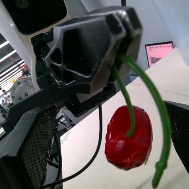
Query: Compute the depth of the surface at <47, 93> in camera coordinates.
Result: ~10.7 cm
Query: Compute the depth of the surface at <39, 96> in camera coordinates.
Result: ~10.8 cm
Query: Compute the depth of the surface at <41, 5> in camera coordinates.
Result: ~11.3 cm
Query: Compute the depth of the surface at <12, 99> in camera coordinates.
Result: ~19.6 cm
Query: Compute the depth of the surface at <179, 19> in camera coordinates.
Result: ~42.2 cm
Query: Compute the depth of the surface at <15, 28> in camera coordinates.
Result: ~11.1 cm
